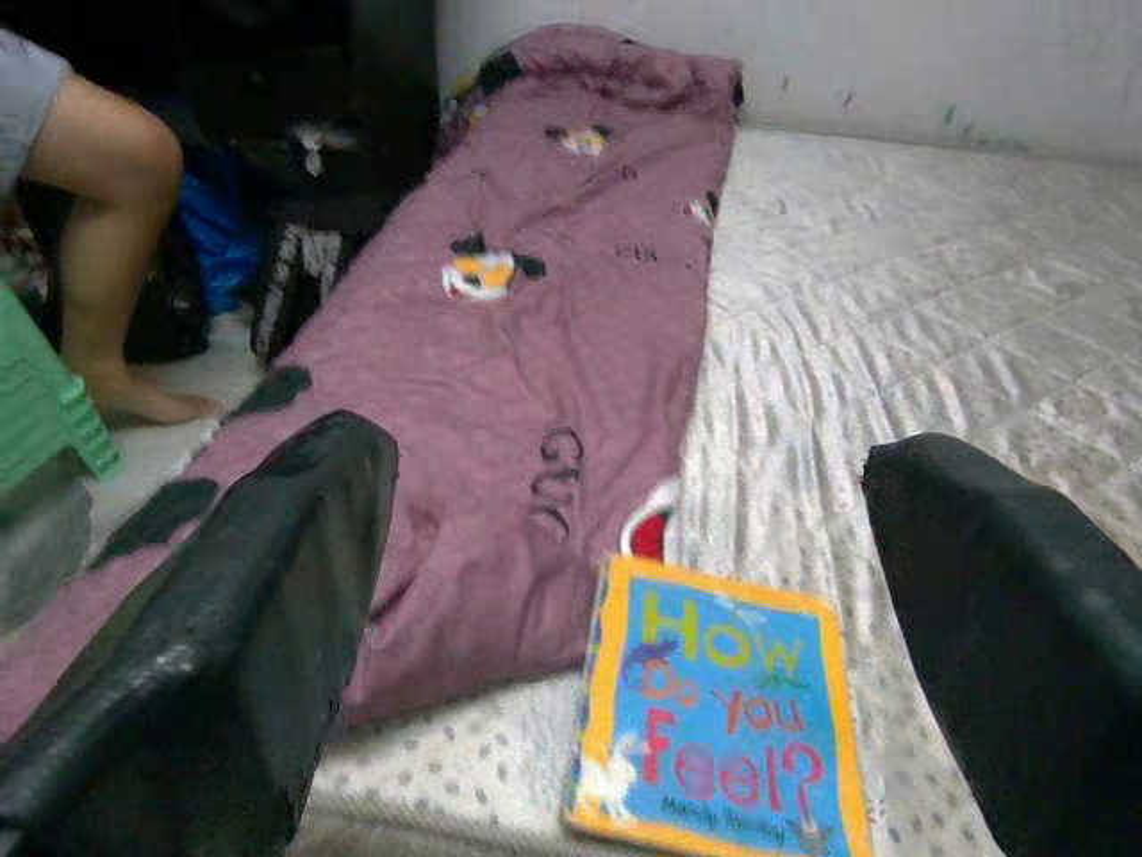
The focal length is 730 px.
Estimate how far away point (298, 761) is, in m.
0.072
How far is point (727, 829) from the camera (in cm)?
38.6
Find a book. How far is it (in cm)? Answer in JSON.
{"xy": [716, 727], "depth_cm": 43.2}
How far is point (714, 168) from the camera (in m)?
1.148
